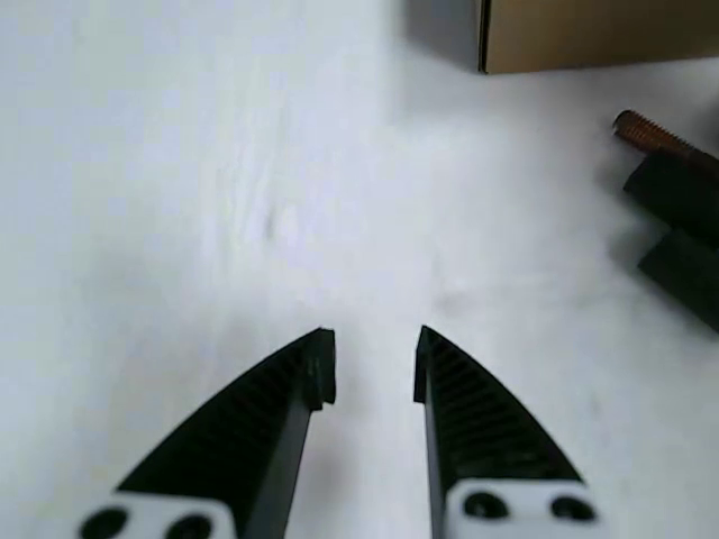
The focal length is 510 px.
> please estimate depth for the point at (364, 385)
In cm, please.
16.8 cm
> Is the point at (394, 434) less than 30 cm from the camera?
Yes
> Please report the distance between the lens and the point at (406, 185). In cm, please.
19.5 cm
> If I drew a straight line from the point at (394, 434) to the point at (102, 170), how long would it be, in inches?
6.6 in
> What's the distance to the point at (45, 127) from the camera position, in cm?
23.9 cm
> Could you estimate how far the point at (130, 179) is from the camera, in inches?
8.6 in
